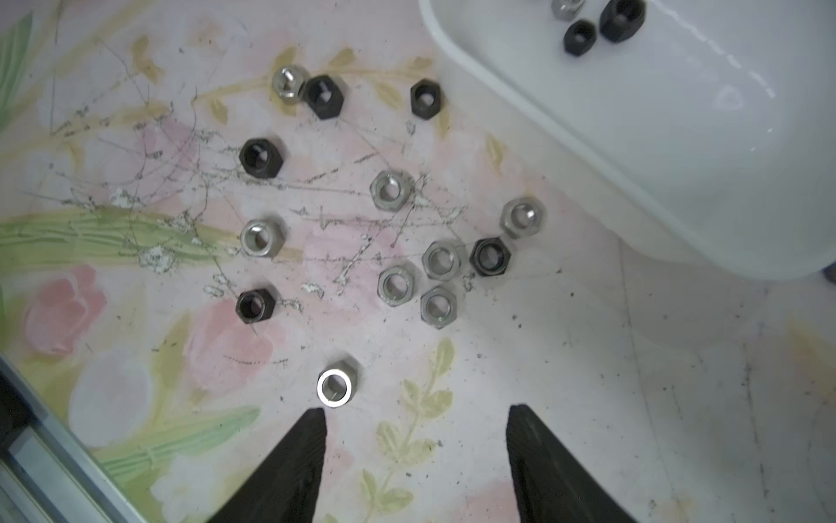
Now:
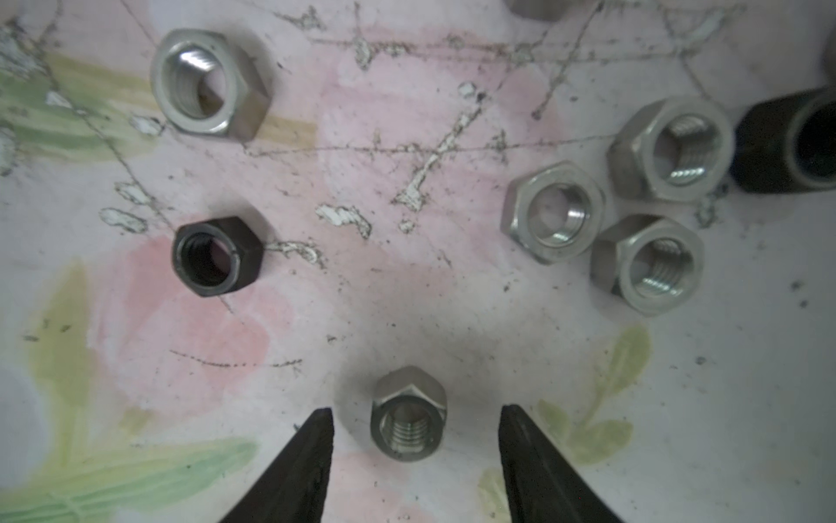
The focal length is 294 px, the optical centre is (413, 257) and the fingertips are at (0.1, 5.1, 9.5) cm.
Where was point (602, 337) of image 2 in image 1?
[431, 344]
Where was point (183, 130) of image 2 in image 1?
[248, 254]
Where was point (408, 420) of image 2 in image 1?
[333, 388]
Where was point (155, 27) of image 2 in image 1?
[242, 214]
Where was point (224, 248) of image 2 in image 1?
[258, 302]
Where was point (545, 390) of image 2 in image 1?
[406, 373]
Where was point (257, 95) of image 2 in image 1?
[280, 240]
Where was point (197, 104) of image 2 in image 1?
[255, 244]
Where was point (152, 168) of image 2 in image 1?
[230, 268]
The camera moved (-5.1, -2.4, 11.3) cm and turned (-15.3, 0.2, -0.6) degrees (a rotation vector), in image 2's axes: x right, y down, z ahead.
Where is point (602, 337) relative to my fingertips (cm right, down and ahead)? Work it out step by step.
Match in image 1: (431, 344)
Lens distortion: small
With the camera's turn undone = (431, 344) rotated by (15.3, -0.2, 0.6) degrees = (429, 263)
Shift in x = 429 - 602 = -173 px
Pixels from centre = 429 - 413 = 16 px
Depth = (focal length * move right - pixels from centre * move ahead) / shift = (294 * (-5.1) - 16 * 11.3) / (-173) = (-1499.4 - 180.8) / (-173) = -1680.2 / (-173) = 9.7 cm
Right of the camera ≈ 6.3 cm
Down from the camera ≈ 2.5 cm
Offset = (right, down, depth) - fingertips = (6.3, 2.5, 9.7) - (0.1, 5.1, 9.5) = (6.2, -2.6, 0.2) cm
Would the fingertips close on that exact spot? no
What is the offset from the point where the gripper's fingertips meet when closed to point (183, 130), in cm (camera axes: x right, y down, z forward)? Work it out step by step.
Match in image 1: (248, 254)
Lens distortion: small
With the camera's turn undone = (248, 254) rotated by (15.3, -0.2, 0.6) degrees = (240, 171)
Shift in x = 240 - 183 = 57 px
Pixels from centre = 240 - 413 = -173 px
Depth = (focal length * move right - pixels from centre * move ahead) / shift = (294 * (-5.1) - (-173) * 11.3) / 57 = (-1499.4 - (-1954.9)) / 57 = 455.5 / 57 = 8.0 cm
Right of the camera ≈ -6.3 cm
Down from the camera ≈ -3.2 cm
Offset = (right, down, depth) - fingertips = (-6.3, -3.2, 8.0) - (0.1, 5.1, 9.5) = (-6.4, -8.3, -1.5) cm
Would the fingertips close on that exact spot? no
